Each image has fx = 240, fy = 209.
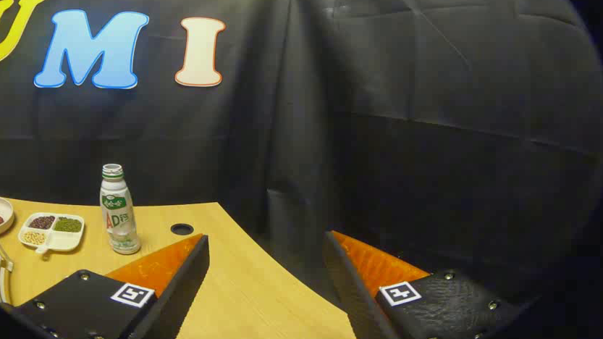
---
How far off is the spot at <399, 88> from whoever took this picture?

Somewhere near 25.1 inches.

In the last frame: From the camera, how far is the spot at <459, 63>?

Its depth is about 19.9 inches.

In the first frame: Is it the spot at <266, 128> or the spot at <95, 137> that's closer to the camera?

That would be the spot at <95, 137>.

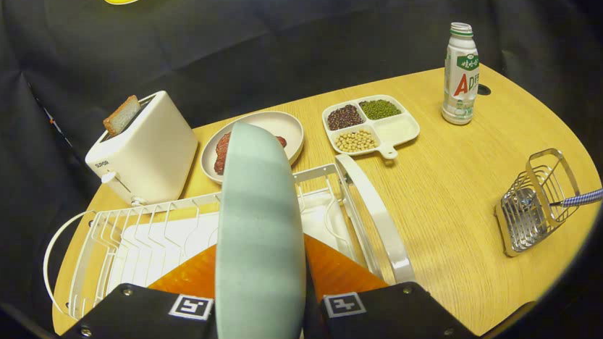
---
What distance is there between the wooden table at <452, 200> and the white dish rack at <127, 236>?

Estimated: 19.9 inches.

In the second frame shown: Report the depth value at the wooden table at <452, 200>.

It's roughly 10.5 inches from the lens.

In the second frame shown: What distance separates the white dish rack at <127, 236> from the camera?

It's roughly 12.4 inches from the lens.

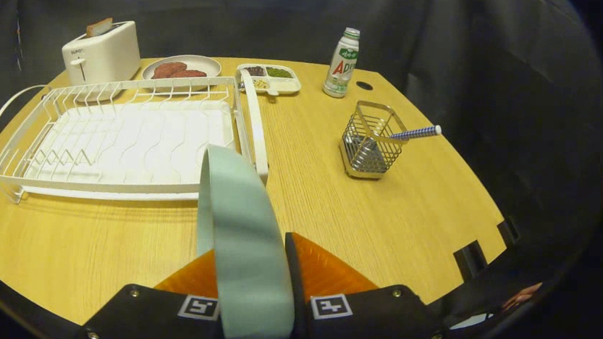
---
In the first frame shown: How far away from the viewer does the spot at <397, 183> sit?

It's roughly 26.0 inches from the lens.

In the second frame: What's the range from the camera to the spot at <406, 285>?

About 3.1 inches from the camera.

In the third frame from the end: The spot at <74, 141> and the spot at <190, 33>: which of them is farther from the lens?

It's the spot at <190, 33>.

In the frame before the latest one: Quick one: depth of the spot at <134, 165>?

Maybe 11.2 inches.

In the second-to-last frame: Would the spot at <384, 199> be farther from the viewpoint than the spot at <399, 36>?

No.

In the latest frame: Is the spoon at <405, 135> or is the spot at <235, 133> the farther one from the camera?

My answer is the spot at <235, 133>.

